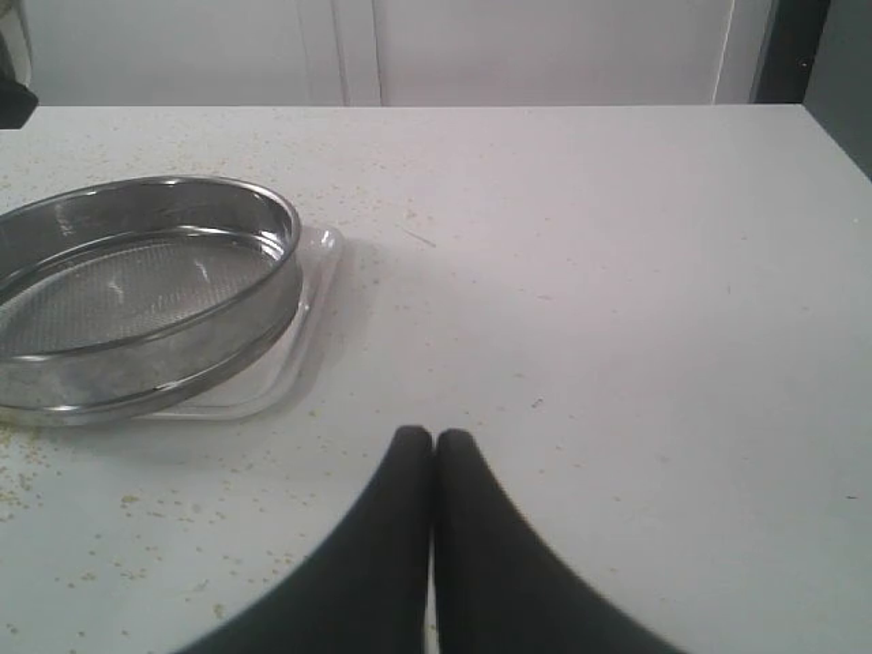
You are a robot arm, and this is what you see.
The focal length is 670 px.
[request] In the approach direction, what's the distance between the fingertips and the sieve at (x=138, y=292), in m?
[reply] about 0.322 m
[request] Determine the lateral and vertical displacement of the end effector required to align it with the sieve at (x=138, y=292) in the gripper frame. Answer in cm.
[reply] left 19.2 cm and down 8.0 cm
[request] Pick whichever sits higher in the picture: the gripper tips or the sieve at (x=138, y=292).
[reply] the sieve at (x=138, y=292)
